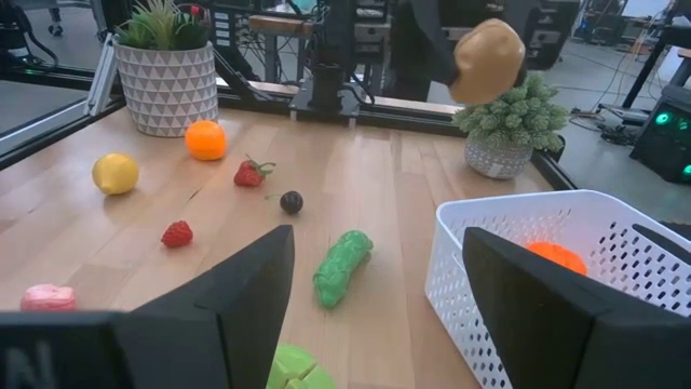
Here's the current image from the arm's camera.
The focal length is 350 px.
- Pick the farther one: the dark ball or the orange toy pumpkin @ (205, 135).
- The orange toy pumpkin.
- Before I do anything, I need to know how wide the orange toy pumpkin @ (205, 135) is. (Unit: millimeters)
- 51 millimeters.
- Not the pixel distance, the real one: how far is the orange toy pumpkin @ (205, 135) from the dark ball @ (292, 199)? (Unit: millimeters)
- 164 millimeters.
